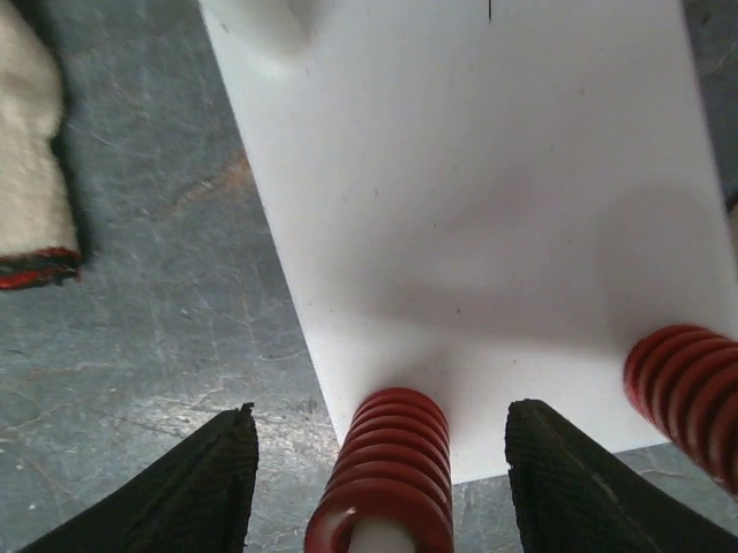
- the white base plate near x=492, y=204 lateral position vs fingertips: 3.3 centimetres to the right
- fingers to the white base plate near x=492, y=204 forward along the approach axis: 4.9 centimetres
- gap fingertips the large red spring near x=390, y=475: 1.0 centimetres
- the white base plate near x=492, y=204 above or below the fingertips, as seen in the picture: above
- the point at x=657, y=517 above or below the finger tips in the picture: below
